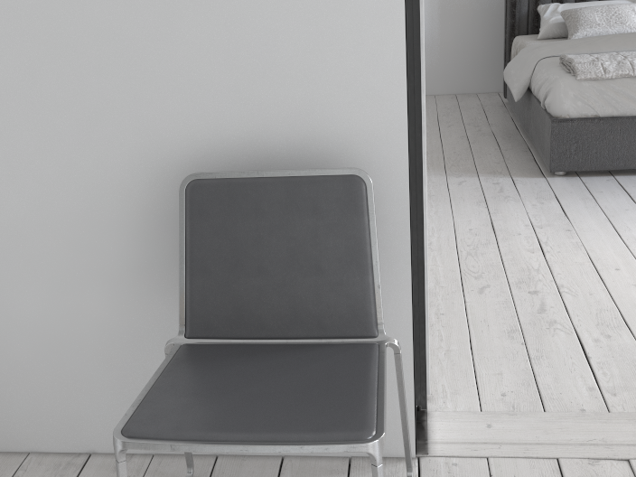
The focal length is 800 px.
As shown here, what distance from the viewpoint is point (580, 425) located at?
213 cm

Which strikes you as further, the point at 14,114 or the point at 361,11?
the point at 14,114

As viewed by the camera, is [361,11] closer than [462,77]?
Yes

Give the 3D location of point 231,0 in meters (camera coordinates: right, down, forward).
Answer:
(-0.18, -0.51, 1.70)

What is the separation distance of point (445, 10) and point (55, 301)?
5.13 metres

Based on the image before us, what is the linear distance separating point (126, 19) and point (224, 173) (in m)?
0.40

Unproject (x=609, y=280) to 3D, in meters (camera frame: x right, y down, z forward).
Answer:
(1.09, 0.16, 2.99)

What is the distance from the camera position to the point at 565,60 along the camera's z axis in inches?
168

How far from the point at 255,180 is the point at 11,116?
608 mm

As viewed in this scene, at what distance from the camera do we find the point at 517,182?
421 centimetres

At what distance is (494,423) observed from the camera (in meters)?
2.16

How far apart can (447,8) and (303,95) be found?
198 inches

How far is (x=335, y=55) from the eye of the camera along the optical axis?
5.63ft

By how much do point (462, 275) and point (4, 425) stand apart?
68.2 inches

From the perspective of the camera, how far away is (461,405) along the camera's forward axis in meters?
2.26

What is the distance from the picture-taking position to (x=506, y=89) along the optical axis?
6116 mm

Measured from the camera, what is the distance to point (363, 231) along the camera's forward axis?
1695 millimetres

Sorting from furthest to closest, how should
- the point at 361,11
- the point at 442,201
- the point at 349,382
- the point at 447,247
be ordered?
the point at 442,201
the point at 447,247
the point at 361,11
the point at 349,382

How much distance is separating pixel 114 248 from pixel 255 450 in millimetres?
771

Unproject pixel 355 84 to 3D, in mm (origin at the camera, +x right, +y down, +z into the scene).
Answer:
(81, -334, 1734)

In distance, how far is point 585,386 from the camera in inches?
91.2

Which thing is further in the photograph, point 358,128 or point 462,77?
point 462,77

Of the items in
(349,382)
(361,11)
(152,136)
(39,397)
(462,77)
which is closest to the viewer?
(349,382)
